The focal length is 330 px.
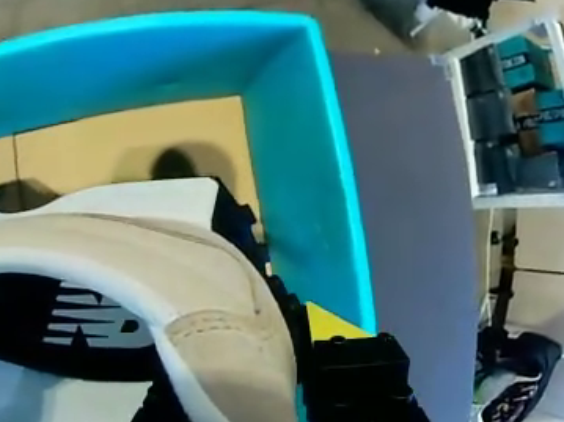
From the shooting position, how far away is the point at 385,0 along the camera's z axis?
1352 mm

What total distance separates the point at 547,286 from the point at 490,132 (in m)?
0.956

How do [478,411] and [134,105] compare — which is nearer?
[134,105]

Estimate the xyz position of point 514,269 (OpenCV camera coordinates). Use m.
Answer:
(1.387, 0.380, 1.611)

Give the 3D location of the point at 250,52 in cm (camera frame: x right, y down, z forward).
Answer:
(-2.0, -10.0, 19.1)

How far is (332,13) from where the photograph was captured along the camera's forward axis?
4.023ft

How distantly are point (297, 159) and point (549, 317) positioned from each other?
1965 mm

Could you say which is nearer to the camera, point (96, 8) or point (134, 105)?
point (134, 105)

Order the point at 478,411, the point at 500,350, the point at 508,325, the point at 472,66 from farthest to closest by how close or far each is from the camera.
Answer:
the point at 508,325
the point at 472,66
the point at 500,350
the point at 478,411

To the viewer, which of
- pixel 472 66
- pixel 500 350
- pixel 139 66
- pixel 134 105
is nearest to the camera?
pixel 139 66

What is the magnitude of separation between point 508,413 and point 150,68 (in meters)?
1.506

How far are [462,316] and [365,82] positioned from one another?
1.195 ft

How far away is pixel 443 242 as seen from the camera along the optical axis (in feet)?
1.334

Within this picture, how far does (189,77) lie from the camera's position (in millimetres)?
212

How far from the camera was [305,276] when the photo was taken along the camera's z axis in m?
0.237

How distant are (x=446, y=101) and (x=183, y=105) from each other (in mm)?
359

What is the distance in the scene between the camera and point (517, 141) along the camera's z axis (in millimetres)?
1180

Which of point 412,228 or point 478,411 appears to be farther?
point 478,411

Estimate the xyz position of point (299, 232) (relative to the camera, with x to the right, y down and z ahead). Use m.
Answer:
(0.012, 0.016, 0.233)

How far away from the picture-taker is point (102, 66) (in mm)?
156

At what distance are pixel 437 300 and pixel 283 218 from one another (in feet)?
0.923

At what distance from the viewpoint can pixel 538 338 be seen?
104.3 centimetres

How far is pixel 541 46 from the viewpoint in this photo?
1104 millimetres
